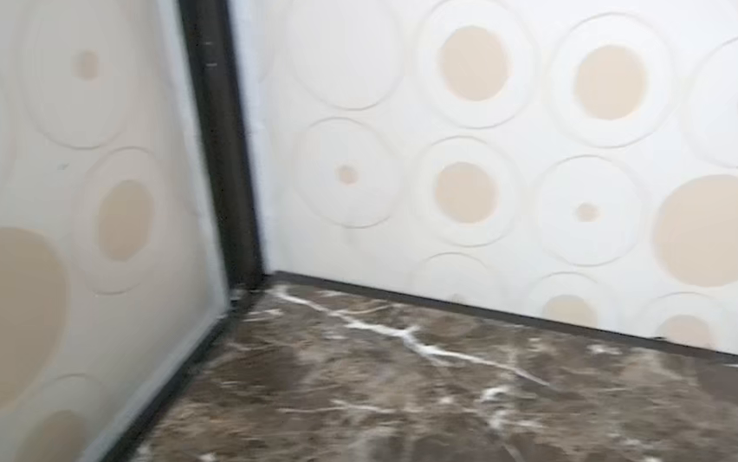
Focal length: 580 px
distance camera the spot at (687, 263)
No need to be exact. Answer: 47 cm
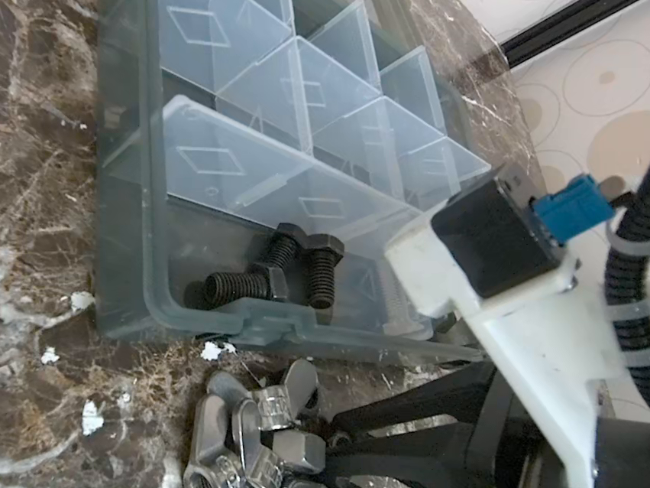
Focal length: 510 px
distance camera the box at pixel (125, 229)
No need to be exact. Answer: 16 cm
